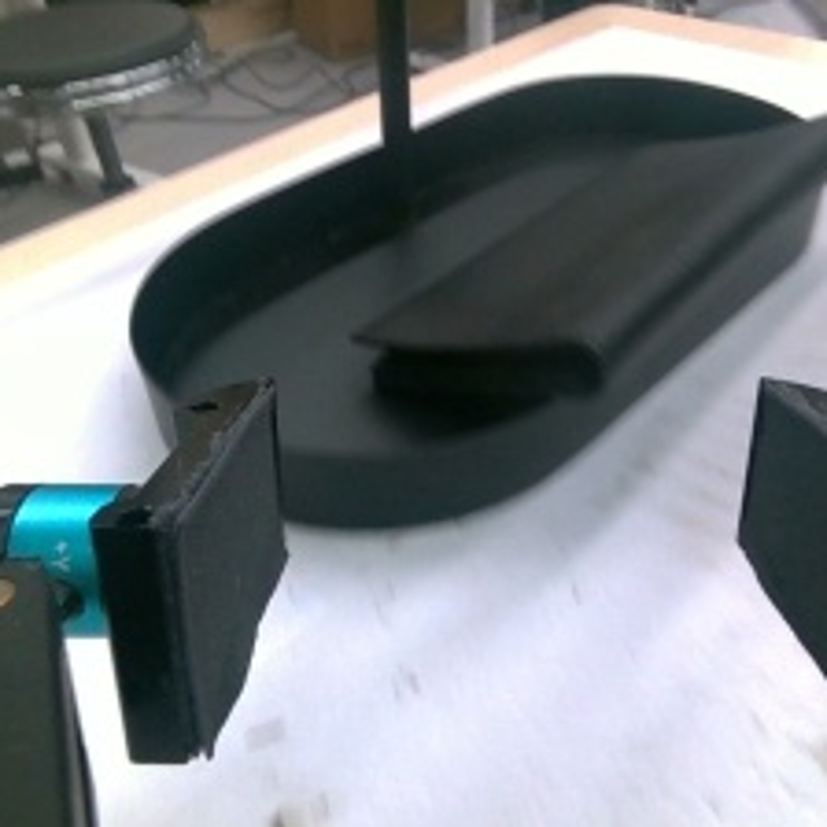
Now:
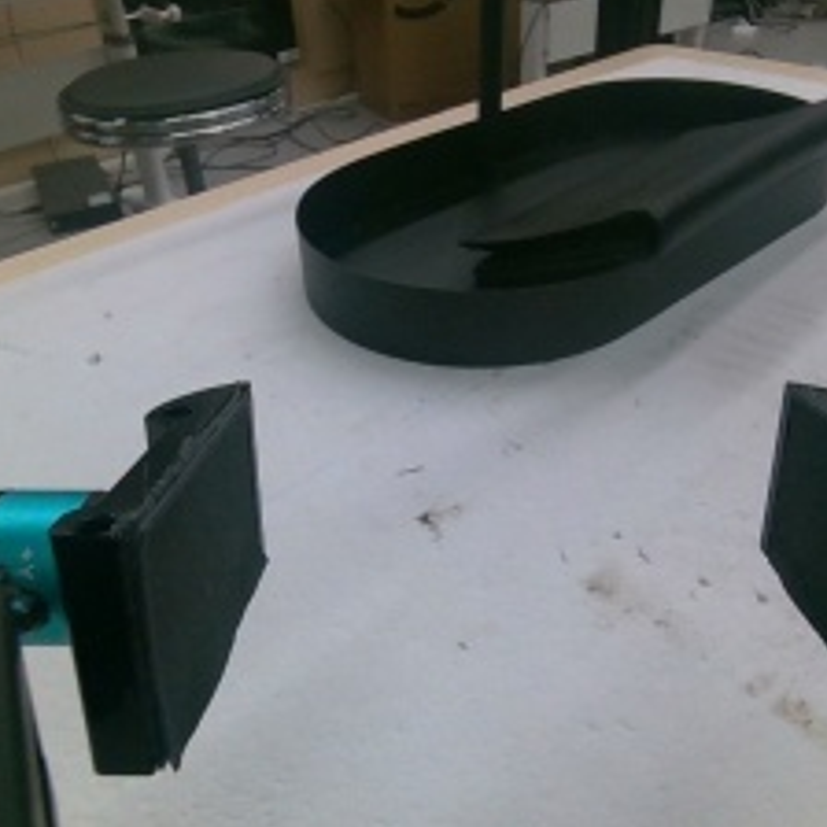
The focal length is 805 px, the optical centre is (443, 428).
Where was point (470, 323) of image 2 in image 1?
[355, 485]
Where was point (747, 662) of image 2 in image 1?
out of view
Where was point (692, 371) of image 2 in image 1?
[647, 530]
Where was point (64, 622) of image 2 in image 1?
on the gripper
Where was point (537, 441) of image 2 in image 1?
[442, 664]
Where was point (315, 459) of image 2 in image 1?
hidden
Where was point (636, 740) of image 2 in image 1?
out of view
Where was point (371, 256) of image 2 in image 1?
[248, 341]
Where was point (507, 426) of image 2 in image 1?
[404, 637]
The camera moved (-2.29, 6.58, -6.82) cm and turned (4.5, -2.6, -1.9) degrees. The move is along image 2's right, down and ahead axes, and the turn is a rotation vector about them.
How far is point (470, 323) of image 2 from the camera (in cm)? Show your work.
Same point in image 1: (355, 485)
Lens distortion: small
Corrected for the turn = (355, 485) rotated by (-4.5, 2.6, 1.9) degrees = (388, 546)
Disparity in y = 546 - 323 = 223 px
Pixels from centre = 546 - 428 = 118 px
Depth = (focal length × move down - pixels from centre × move ahead) / disparity = (805 × 6.58 - 118 × (-6.82)) / 223 = (5296.9 - (-804.76)) / 223 = 6101.66 / 223 = 27.4 cm
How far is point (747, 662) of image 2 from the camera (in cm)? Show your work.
Same point in image 1: out of view, so can't triangulate
Depth by eye ≈ 18.4 cm
